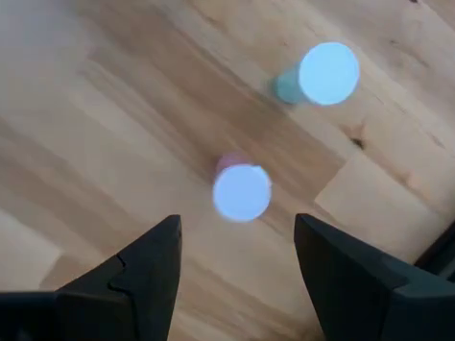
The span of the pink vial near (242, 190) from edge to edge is 2.7 centimeters.
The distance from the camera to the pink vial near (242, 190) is 14.0 centimeters.
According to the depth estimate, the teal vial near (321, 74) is 13.3 centimeters from the camera.
